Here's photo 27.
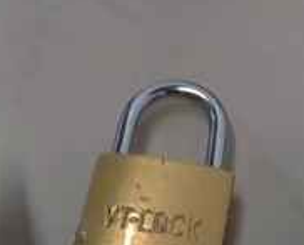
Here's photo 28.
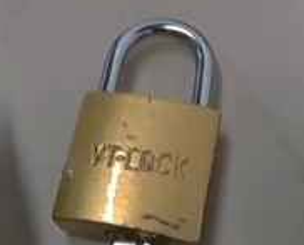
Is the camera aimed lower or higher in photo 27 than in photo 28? higher
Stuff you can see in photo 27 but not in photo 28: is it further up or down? up
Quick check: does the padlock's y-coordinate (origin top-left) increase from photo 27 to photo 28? no
